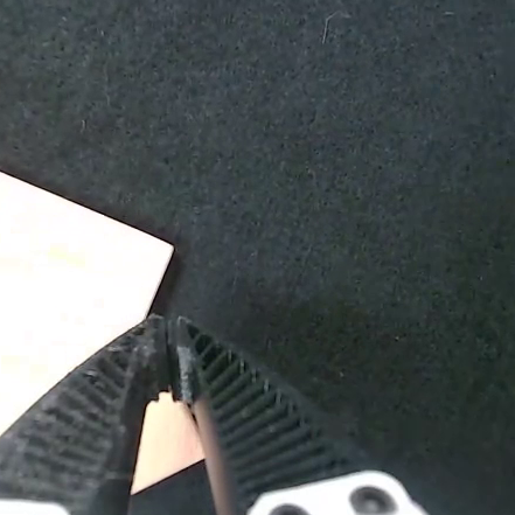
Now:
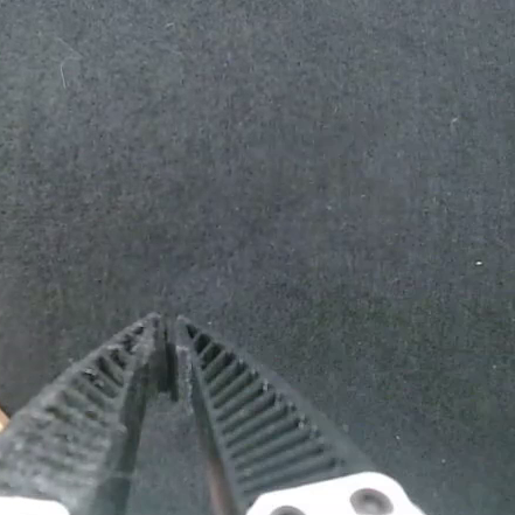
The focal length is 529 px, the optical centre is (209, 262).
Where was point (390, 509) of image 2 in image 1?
on the gripper
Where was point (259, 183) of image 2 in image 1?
[483, 214]
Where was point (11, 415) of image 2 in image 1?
hidden
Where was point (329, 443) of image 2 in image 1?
on the gripper
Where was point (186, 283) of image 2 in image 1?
[380, 289]
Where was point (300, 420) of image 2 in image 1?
on the gripper
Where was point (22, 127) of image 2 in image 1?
[264, 72]
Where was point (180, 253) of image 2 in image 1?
[383, 258]
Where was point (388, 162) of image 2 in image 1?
out of view
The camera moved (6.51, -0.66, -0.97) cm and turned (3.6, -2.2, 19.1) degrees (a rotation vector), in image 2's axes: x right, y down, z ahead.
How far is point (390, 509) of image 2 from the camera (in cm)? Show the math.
Match in image 1: it moves with the camera, so can't triangulate
Estimated depth ≈ 7.6 cm
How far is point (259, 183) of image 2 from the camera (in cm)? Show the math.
Match in image 1: (483, 214)
Lens distortion: small
Corrected for the turn = (483, 214) rotated by (-3.6, 2.2, -19.1) degrees = (480, 155)
Parallax in x = 480 − 259 = 221 px
Pixels from centre = 480 − 209 = 271 px
Depth = (focal length × move right − pixels from centre × move ahead) / parallax = (529 × 6.51 − 271 × (-0.97)) / 221 = (3443.79 − (-262.87)) / 221 = 3706.66 / 221 = 16.8 cm
